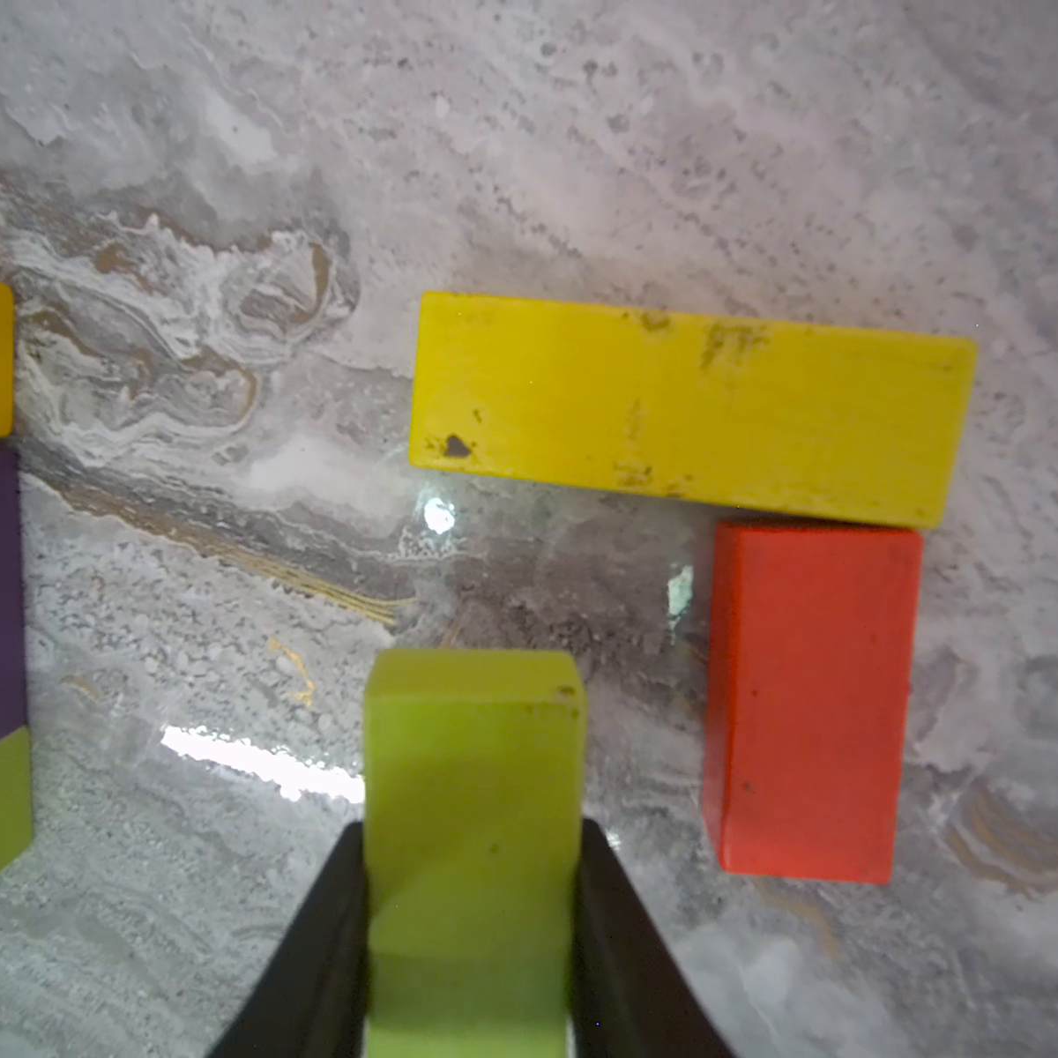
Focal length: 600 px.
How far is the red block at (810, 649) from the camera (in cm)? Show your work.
Actual size ≈ 6.0 cm
Edge pixels: (793, 878), (820, 524)
Size in pixels = √((820 − 793)² + (878 − 524)²) = 355 px
Distance = focal length × actual size / size in pixels = 600 × 6.0 / 355 = 10.1 cm
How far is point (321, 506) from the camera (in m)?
0.124
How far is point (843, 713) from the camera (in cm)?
10.2
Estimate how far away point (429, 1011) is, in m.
0.085
